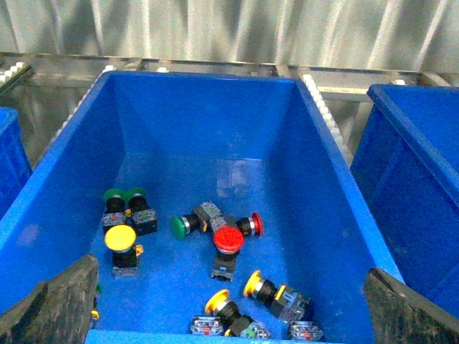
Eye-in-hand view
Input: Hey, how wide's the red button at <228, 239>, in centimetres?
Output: approximately 4.2 cm
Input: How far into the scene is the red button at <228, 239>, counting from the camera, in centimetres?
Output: approximately 43.6 cm
